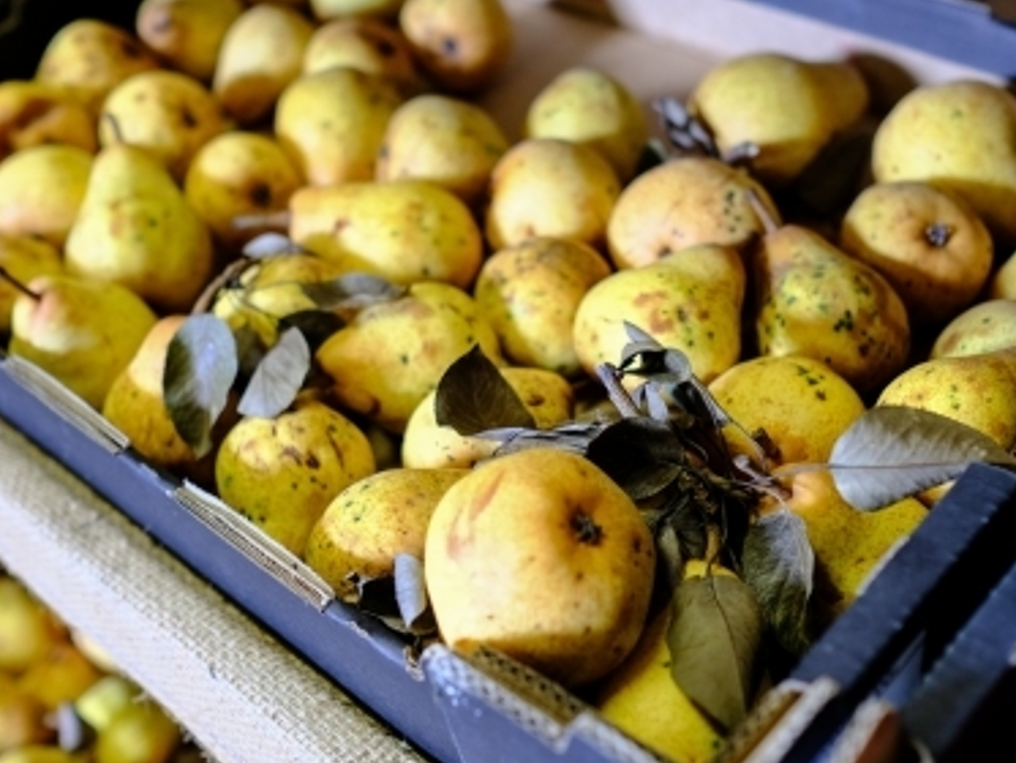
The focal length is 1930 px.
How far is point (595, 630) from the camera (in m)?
0.552
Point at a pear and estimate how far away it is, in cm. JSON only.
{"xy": [390, 230], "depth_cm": 77.5}
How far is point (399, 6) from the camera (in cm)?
99.9
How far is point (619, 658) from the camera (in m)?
0.568
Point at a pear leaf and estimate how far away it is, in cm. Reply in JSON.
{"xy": [911, 456], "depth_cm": 56.6}
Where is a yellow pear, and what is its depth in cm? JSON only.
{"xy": [540, 565], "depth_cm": 54.9}
